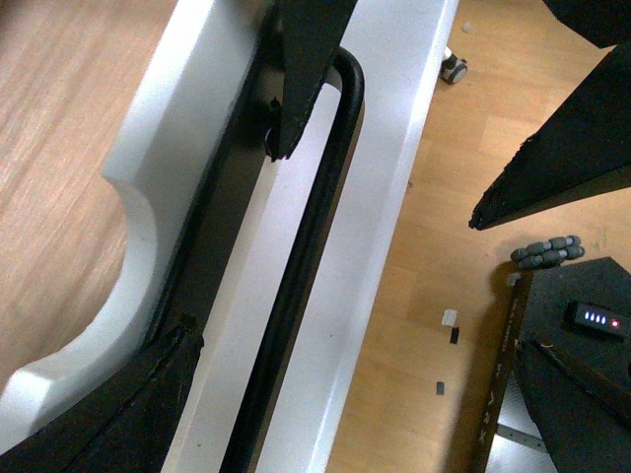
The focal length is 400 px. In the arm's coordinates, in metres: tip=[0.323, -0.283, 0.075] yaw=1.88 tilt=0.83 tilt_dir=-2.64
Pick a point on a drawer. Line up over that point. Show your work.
Drawer: pixel (349, 246)
Spot straight below the gripper: (385, 355)
Error right in the image ≈ -0.015 m
Error up in the image ≈ 0.067 m
Image right, in the arm's axes = (cos(yaw), sin(yaw)) = (cos(1.88), sin(1.88)) = (-0.304, 0.953)
Image up, in the arm's axes = (-sin(yaw), cos(yaw)) = (-0.953, -0.304)
Move = error right × image right + error up × image up = -0.015 × (-0.304, 0.953) + 0.067 × (-0.953, -0.304) = (-0.059, -0.035) m
New position = tip + move = (0.323, -0.283) + (-0.059, -0.035) = (0.264, -0.318) m
Distance to move = √((-0.059)² + (-0.035)²) = 0.069 m
Lined up to begin with (within 0.02 m)? 0.069 ≥ 0.02, so no
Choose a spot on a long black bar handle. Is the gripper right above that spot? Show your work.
Long black bar handle: pixel (295, 287)
Spot straight below the gripper: (385, 355)
Error right in the image ≈ -0.015 m
Error up in the image ≈ 0.010 m
Image right, in the arm's axes = (cos(yaw), sin(yaw)) = (cos(1.88), sin(1.88)) = (-0.304, 0.953)
Image up, in the arm's axes = (-sin(yaw), cos(yaw)) = (-0.953, -0.304)
Move = error right × image right + error up × image up = -0.015 × (-0.304, 0.953) + 0.010 × (-0.953, -0.304) = (-0.005, -0.017) m
New position = tip + move = (0.323, -0.283) + (-0.005, -0.017) = (0.318, -0.300) m
Distance to move = √((-0.005)² + (-0.017)²) = 0.018 m
Lined up (within 0.02 m)? 0.018 < 0.02, so yes
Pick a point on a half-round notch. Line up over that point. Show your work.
Half-round notch: pixel (138, 236)
Spot straight below the gripper: (385, 355)
Error right in the image ≈ -0.046 m
Error up in the image ≈ 0.017 m
Image right, in the arm's axes = (cos(yaw), sin(yaw)) = (cos(1.88), sin(1.88)) = (-0.304, 0.953)
Image up, in the arm's axes = (-sin(yaw), cos(yaw)) = (-0.953, -0.304)
Move = error right × image right + error up × image up = -0.046 × (-0.304, 0.953) + 0.017 × (-0.953, -0.304) = (-0.002, -0.049) m
New position = tip + move = (0.323, -0.283) + (-0.002, -0.049) = (0.321, -0.332) m
Distance to move = √((-0.002)² + (-0.049)²) = 0.049 m
Lined up to begin with (within 0.02 m)? 0.049 ≥ 0.02, so no
